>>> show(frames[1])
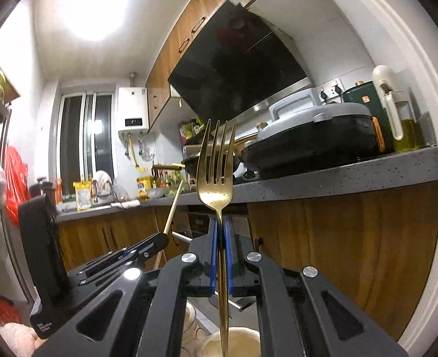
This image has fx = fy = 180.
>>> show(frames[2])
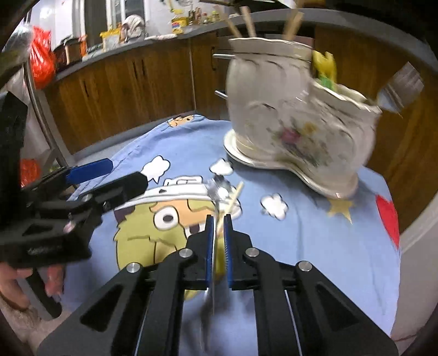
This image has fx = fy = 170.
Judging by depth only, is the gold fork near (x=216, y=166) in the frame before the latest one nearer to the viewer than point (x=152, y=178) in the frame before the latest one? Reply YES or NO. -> YES
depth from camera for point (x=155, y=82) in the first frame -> 1.520 meters
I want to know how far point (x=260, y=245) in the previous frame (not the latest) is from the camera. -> 0.423 meters
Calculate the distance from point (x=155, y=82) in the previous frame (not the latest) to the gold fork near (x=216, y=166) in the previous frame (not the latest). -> 1.774 meters
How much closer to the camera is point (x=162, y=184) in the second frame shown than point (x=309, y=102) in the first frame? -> 0.128 meters
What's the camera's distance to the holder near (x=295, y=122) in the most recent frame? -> 0.137 meters
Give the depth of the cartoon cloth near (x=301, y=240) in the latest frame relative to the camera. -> 0.138 meters
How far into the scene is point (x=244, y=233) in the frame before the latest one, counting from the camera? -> 0.467 meters
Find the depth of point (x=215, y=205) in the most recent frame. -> 0.173 meters
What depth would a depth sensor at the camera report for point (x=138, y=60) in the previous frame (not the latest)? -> 1.583 meters
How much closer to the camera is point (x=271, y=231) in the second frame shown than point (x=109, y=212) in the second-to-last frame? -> 0.963 meters
